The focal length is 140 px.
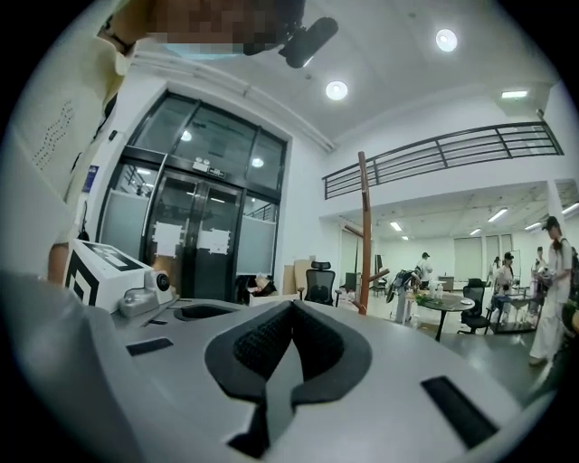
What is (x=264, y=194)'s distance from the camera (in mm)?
3230

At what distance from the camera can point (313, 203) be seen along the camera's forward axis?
3911 mm

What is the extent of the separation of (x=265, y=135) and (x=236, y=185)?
79.77 inches

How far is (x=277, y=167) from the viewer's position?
3710mm

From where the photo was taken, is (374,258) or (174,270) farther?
(374,258)

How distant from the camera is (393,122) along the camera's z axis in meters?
2.611

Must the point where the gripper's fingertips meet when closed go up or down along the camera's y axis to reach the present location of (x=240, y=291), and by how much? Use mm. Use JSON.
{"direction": "down", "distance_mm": 1209}

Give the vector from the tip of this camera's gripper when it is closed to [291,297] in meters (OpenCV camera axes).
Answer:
(-0.015, 1.211, 2.442)

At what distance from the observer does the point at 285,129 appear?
3.534 meters

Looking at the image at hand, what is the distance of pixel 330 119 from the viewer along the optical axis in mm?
3368

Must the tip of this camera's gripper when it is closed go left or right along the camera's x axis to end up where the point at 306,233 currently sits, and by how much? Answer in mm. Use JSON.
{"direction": "right", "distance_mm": 364}

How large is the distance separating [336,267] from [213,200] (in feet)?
13.458

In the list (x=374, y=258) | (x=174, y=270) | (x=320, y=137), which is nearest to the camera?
(x=174, y=270)

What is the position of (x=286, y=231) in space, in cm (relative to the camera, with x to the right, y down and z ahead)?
(-15.3, -6.3, 321.7)

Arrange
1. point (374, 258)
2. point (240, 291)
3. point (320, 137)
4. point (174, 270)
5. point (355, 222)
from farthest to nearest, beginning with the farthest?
point (374, 258)
point (355, 222)
point (320, 137)
point (240, 291)
point (174, 270)

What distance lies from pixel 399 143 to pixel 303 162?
2.663m

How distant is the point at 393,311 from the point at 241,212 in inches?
187.86

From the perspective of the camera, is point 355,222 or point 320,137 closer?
point 320,137

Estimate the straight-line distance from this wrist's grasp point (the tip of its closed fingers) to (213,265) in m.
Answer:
2.866

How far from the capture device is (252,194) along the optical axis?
3.123 meters

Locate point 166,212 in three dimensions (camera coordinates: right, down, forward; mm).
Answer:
(-2297, -378, 1944)

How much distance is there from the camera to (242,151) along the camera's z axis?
3028 mm

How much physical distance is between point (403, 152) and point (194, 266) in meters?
5.131

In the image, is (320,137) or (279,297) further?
(320,137)

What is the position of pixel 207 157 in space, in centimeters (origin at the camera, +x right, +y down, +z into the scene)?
(-185.6, -165.8, 247.8)

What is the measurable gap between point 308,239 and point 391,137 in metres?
3.578

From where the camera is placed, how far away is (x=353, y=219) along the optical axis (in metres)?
4.514
